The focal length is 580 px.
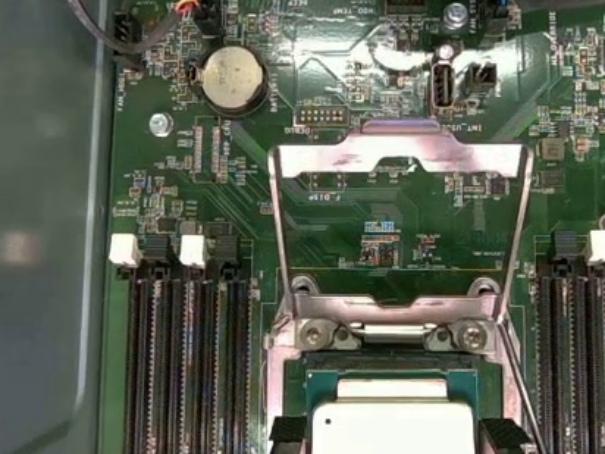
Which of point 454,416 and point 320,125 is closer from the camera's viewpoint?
point 454,416

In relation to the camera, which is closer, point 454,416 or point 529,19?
point 454,416

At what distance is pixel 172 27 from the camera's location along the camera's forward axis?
0.574 ft

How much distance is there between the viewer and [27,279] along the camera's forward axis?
154mm

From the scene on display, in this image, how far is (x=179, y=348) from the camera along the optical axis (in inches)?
7.15

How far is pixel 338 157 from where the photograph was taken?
13.6 centimetres

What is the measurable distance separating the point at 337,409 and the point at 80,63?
12.4cm

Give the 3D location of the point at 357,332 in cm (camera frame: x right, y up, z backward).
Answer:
(1.6, -3.1, -17.2)

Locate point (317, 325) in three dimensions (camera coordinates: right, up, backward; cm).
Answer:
(0.5, -2.8, -17.2)

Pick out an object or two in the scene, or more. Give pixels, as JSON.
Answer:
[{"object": "cpu cover", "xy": [403, 159]}]

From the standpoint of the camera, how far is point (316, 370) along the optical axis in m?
0.157

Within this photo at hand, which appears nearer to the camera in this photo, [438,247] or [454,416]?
[454,416]

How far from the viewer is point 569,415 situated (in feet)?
0.550

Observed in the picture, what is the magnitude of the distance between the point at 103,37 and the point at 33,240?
61 millimetres

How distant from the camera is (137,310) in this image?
0.183 meters

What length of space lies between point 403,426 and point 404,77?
103 mm

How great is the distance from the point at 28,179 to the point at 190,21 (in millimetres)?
75

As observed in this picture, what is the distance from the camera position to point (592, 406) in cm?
16.7
